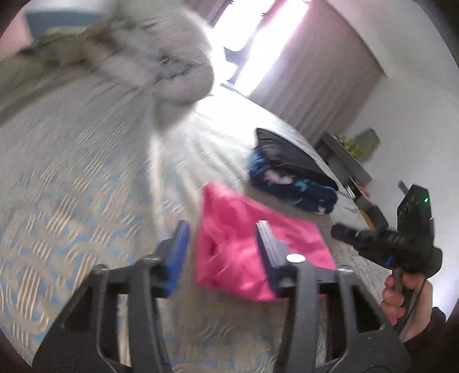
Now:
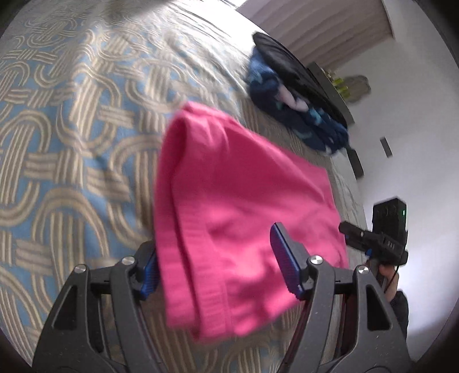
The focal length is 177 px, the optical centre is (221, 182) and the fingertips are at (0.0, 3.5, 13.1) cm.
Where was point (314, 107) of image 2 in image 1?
[300, 178]
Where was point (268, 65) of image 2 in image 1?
[261, 156]
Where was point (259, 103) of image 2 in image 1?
[256, 184]
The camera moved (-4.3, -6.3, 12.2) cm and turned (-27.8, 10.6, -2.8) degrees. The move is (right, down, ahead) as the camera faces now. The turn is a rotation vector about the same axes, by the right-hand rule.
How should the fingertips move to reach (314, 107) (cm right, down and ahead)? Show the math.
Same point in image 1: (300, 178)
Lens distortion: too large to triangulate
Estimated depth ≈ 25.2 cm
Right of the camera ≈ 15.8 cm
Down from the camera ≈ -12.9 cm
From the fingertips = (right, down, depth) - fingertips = (15.8, -12.9, 25.2) - (0.0, 3.5, 13.1) = (15.8, -16.4, 12.1) cm
Between the fingers? no
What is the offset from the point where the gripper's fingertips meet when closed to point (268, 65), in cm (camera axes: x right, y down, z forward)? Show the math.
Same point in image 1: (261, 156)
Lens distortion: too large to triangulate
Estimated depth ≈ 22.9 cm
Right of the camera ≈ 7.4 cm
Down from the camera ≈ -18.5 cm
From the fingertips = (right, down, depth) - fingertips = (7.4, -18.5, 22.9) - (0.0, 3.5, 13.1) = (7.4, -22.0, 9.8) cm
Between the fingers? no
